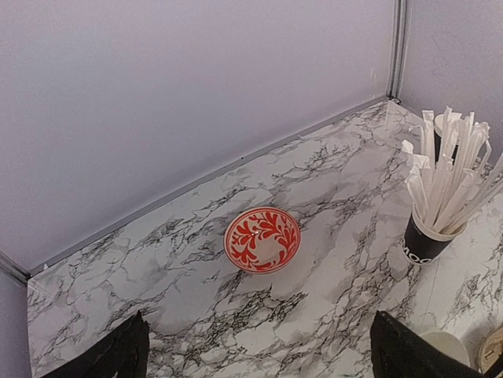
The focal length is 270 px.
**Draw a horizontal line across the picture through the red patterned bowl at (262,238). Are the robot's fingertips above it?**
no

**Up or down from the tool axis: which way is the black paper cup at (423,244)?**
down

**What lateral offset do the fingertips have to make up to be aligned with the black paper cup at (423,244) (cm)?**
23.5 right

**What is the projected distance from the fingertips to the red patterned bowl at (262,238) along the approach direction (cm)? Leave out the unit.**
30.5

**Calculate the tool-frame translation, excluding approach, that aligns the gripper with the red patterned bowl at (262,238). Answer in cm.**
0.9 right, 16.1 down

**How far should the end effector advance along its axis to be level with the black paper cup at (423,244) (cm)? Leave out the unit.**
20.1

